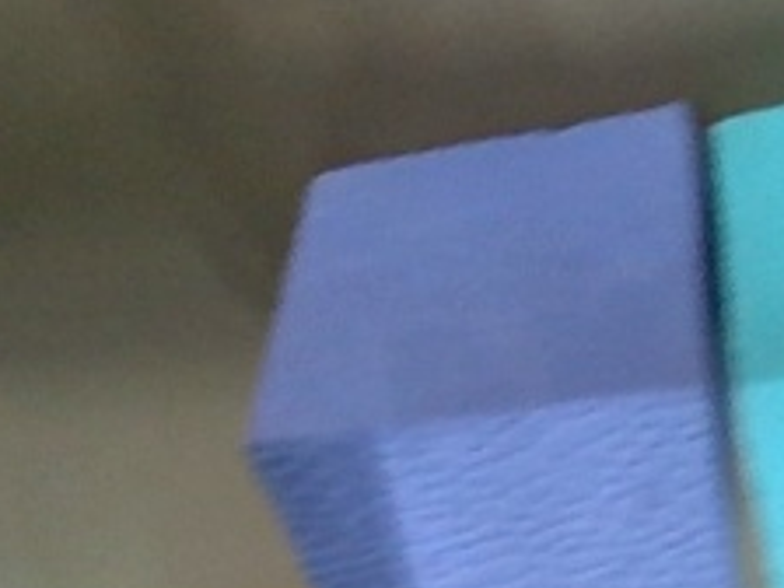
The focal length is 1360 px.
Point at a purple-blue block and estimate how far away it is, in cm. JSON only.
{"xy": [488, 439], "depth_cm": 17.1}
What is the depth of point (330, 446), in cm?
17.6
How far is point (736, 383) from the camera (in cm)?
16.3
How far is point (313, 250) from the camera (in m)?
0.20
